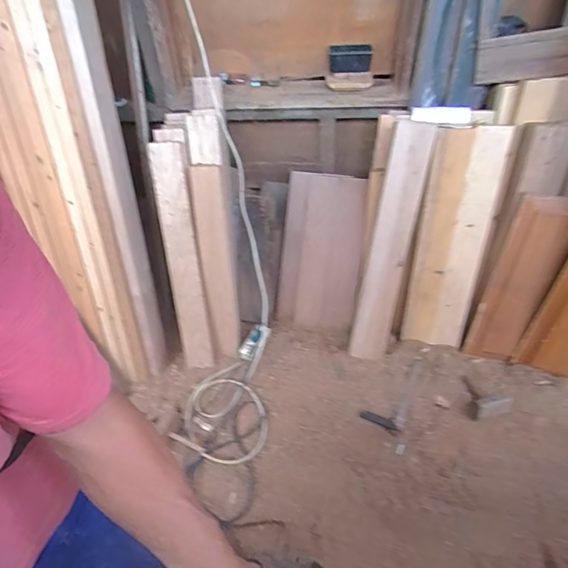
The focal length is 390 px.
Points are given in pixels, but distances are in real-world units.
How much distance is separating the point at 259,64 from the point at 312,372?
1.00 meters

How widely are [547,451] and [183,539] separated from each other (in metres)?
1.24

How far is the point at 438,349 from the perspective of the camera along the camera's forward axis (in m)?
1.43

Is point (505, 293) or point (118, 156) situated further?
point (505, 293)

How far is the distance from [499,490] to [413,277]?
664 millimetres

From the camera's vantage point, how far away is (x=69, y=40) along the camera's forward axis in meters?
0.84

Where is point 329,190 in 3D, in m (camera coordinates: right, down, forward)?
(0.157, -0.324, 1.337)

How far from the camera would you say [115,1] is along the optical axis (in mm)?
1044

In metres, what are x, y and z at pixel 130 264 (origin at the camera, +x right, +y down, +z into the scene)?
(-0.453, -0.057, 1.147)

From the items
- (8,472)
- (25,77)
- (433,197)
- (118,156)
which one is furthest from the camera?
(433,197)

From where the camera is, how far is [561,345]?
129.8cm

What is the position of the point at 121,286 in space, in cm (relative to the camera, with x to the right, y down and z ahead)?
(-48.6, 0.8, 116.7)

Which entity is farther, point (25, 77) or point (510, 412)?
point (510, 412)

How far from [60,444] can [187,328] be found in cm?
92.4

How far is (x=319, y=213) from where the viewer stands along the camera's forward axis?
1.38m

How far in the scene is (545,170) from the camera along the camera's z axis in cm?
112.6

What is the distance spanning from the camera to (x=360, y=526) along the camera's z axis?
3.517 feet

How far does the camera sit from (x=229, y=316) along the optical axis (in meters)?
1.34

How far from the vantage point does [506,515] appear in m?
1.08

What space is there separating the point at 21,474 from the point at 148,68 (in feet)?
3.60

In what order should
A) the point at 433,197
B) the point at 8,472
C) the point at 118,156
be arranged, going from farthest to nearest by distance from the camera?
the point at 433,197 → the point at 118,156 → the point at 8,472

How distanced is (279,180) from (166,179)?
0.47 m

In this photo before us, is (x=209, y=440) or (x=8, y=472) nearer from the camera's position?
(x=8, y=472)
